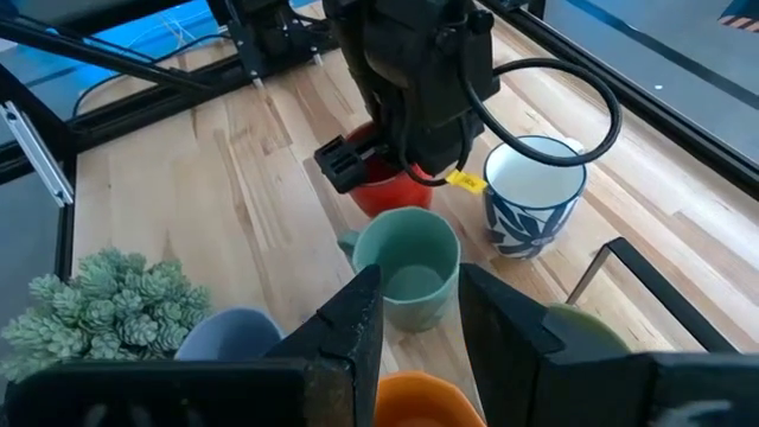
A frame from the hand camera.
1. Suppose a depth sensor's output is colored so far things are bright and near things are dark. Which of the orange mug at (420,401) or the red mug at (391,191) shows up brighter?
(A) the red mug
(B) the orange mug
A
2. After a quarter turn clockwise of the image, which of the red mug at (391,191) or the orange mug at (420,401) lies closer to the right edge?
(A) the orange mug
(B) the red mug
B
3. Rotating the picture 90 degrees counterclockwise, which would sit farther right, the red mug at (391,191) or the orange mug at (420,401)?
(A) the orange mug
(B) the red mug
A
